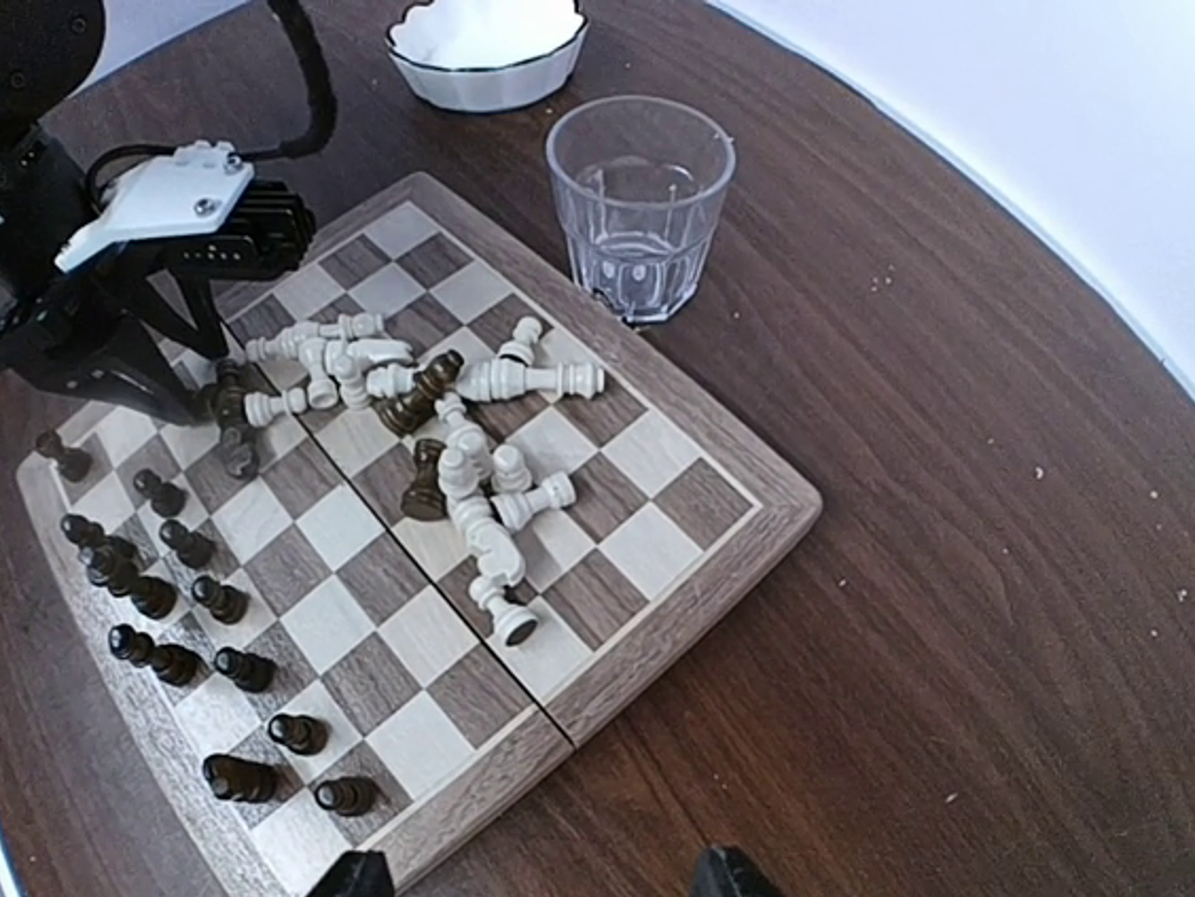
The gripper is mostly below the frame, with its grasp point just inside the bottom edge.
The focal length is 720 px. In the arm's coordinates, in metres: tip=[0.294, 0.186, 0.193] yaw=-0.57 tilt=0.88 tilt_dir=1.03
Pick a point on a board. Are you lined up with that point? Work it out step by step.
Board: pixel (456, 719)
Going straight down, the gripper lands at: (562, 856)
Gap right in the image ≈ -0.038 m
Gap up in the image ≈ 0.052 m
Image right, in the arm's axes = (cos(yaw), sin(yaw)) = (cos(-0.57), sin(-0.57)) = (0.842, -0.540)
Image up, in the arm's axes = (-sin(yaw), cos(yaw)) = (0.540, 0.842)
Move = gap right × image right + gap up × image up = -0.038 × (0.842, -0.540) + 0.052 × (0.540, 0.842) = (-0.004, 0.064) m
Target = tip + move = (0.294, 0.186) + (-0.004, 0.064) = (0.290, 0.250) m
Length of the move = √((-0.004)² + 0.064²) = 0.064 m
Lined up (within 0.02 m)? 0.064 ≥ 0.02, so no
